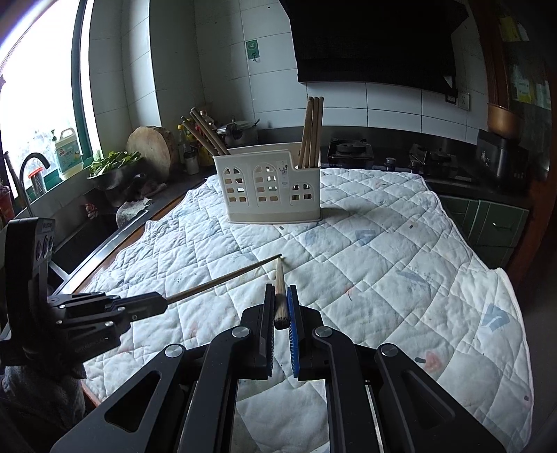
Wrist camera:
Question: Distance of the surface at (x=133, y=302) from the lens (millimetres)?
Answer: 152 millimetres

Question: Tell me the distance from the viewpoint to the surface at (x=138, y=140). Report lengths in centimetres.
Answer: 75.3 centimetres

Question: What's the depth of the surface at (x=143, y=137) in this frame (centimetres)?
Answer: 73.4 centimetres

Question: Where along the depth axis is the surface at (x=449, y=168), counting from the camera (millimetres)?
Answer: 682 millimetres

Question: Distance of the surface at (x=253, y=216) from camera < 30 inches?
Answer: yep

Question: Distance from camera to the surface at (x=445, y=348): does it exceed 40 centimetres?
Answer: nope

